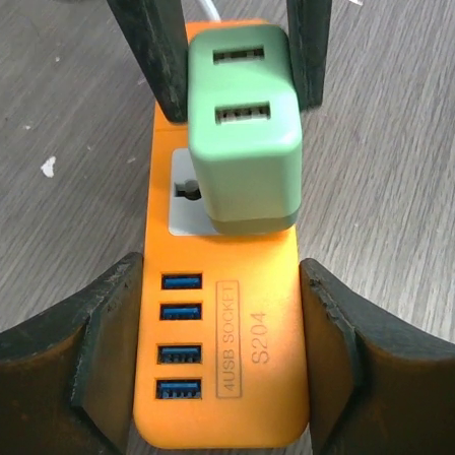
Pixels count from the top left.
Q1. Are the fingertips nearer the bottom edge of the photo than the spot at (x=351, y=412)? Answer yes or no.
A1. no

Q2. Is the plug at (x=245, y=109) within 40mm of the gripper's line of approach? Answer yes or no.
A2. no

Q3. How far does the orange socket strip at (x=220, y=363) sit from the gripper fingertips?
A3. 1.4in

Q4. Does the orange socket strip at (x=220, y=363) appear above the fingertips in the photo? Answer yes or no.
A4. no

